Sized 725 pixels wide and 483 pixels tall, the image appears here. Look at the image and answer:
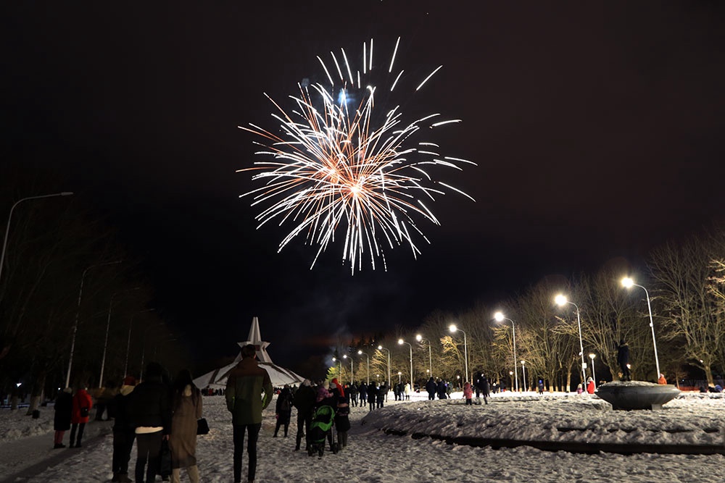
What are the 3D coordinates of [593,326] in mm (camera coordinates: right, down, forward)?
(24467, 9065, 58312)

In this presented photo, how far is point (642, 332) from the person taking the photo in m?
56.9

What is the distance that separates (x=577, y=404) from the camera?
2348 cm

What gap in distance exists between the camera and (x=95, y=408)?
42.3 meters

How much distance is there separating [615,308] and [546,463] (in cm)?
5135

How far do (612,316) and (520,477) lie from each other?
177ft

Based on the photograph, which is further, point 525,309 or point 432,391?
point 525,309

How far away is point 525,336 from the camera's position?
6875 cm

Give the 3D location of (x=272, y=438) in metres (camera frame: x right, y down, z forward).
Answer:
(-2.99, 6.58, 18.36)

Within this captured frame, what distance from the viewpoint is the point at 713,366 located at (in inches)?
2138

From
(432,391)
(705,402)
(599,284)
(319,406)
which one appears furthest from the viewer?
(599,284)

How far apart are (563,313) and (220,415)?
4670 cm

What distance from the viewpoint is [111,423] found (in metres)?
28.3

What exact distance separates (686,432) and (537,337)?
58.9 meters

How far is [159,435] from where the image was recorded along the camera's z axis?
27.2ft

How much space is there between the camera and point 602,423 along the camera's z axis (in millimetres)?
14438

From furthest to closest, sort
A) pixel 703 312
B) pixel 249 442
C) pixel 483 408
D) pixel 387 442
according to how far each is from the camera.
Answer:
pixel 703 312
pixel 483 408
pixel 387 442
pixel 249 442

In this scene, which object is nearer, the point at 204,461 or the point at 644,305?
the point at 204,461

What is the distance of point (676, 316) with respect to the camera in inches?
1950

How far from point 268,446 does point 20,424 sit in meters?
15.8

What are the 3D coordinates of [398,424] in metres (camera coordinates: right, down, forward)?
(1.29, 6.58, 19.75)

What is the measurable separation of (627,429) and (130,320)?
5399cm
